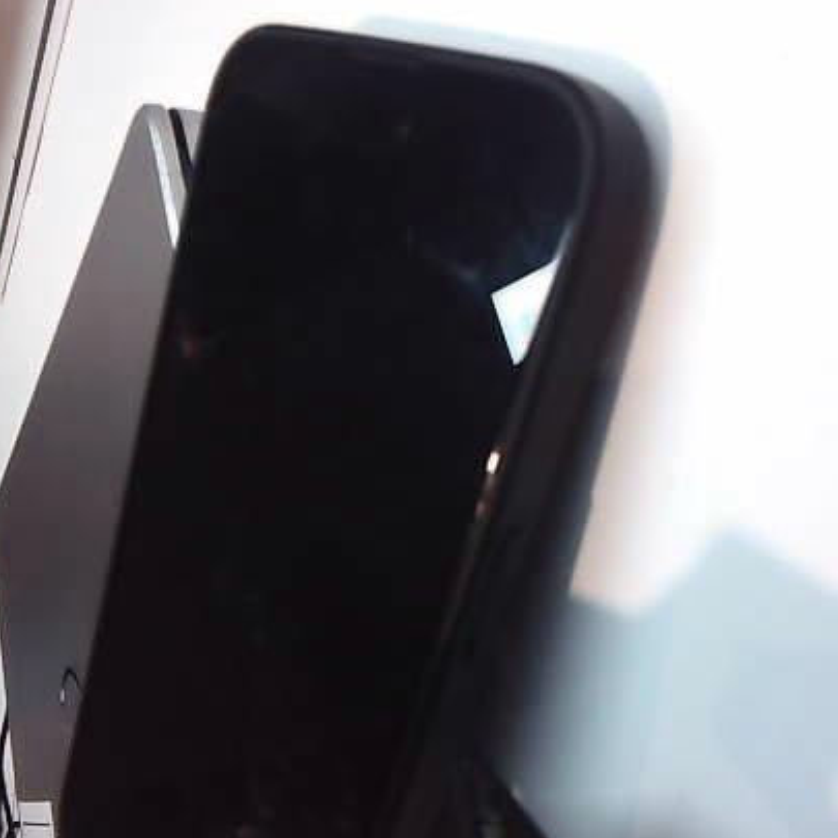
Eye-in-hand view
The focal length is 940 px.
distance, fingertips to the phone at pixel (330, 466) = 4 cm
